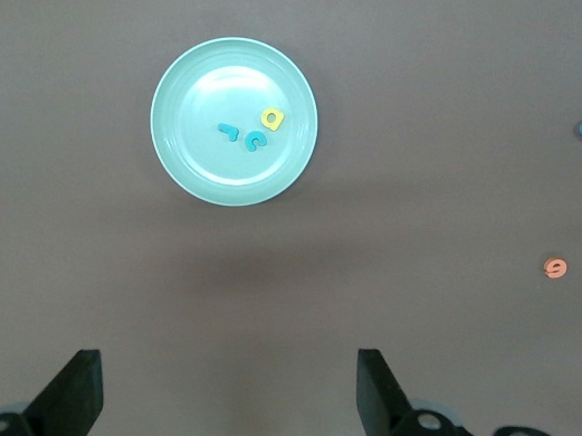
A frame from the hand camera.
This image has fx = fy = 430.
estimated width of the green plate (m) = 0.196
